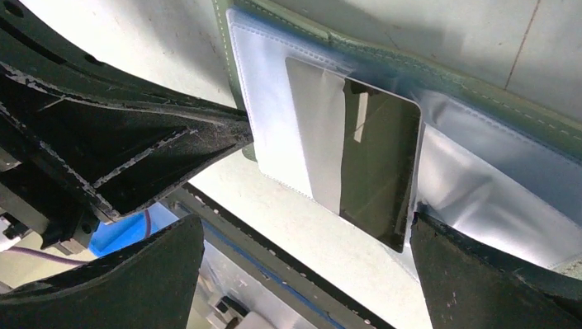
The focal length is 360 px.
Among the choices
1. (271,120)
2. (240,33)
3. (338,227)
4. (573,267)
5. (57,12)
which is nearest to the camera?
(573,267)

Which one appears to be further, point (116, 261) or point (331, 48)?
point (331, 48)

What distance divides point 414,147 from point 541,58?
0.04 meters

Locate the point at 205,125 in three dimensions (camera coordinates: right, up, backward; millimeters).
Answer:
(-40, 18, -173)

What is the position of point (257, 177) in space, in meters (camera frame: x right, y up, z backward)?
(-0.022, -0.009, -0.240)

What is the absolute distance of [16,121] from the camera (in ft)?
0.46

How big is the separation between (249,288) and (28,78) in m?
0.43

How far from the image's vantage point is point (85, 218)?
0.17m

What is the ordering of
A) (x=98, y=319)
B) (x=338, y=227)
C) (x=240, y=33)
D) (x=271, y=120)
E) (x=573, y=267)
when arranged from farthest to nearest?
(x=338, y=227)
(x=271, y=120)
(x=240, y=33)
(x=573, y=267)
(x=98, y=319)

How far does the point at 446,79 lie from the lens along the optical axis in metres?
0.10

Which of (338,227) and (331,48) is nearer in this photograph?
(331,48)

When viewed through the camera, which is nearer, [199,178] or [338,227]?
[338,227]

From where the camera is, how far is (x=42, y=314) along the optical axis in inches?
2.37

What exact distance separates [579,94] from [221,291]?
2.333 feet

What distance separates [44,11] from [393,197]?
0.33 metres

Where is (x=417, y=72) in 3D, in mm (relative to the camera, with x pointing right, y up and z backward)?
(38, 28, -106)

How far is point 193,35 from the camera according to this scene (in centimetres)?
17.8

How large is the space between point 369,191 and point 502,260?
0.206 ft

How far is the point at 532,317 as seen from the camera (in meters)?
0.07

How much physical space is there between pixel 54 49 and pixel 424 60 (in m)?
0.15

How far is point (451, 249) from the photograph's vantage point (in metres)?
0.10

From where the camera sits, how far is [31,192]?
0.15 metres

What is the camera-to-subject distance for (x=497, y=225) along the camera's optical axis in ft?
0.38
